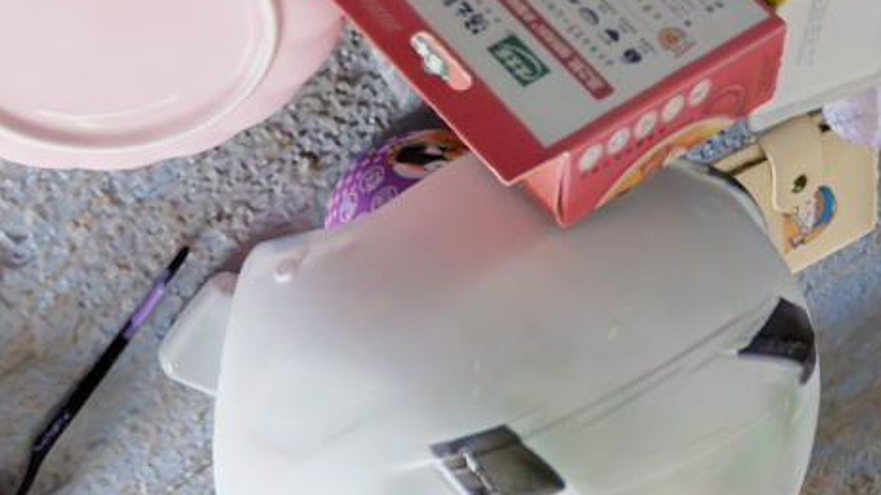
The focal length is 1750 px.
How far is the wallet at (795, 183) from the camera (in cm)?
85.5
